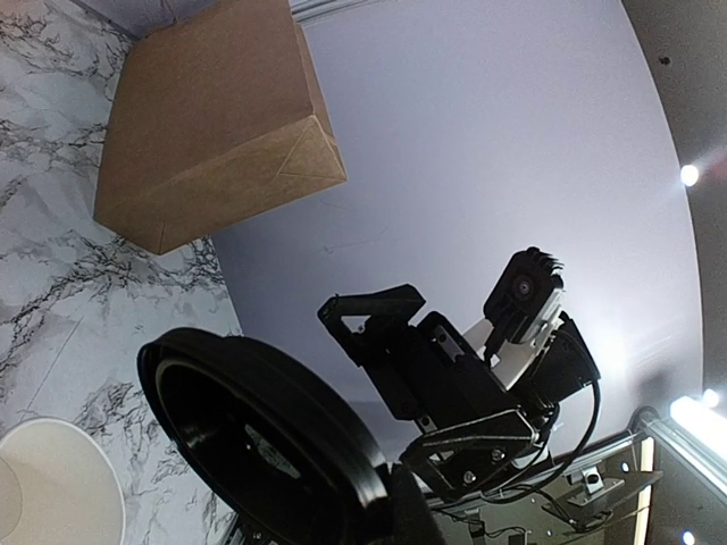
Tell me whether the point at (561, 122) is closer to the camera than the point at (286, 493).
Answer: no
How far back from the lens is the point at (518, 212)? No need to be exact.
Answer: 645 mm
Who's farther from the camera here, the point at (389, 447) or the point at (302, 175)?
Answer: the point at (389, 447)
